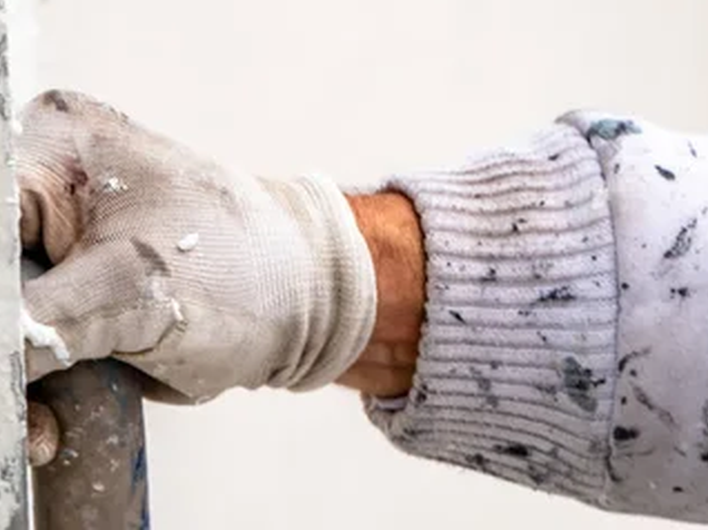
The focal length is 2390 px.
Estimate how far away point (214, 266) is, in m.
0.707
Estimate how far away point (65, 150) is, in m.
0.715
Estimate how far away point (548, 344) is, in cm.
74.2
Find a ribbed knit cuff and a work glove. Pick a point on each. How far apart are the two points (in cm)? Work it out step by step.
Ribbed knit cuff: at (517, 317), depth ≈ 74.4 cm
Work glove: at (183, 261), depth ≈ 70.1 cm
Difference across the image ≈ 10.6 cm
Depth difference = 74.4 - 70.1 = 4.3 cm
Straight-line distance = √(difference across the image² + depth difference²) = √(10.6² + 4.3²) = 11.4 cm
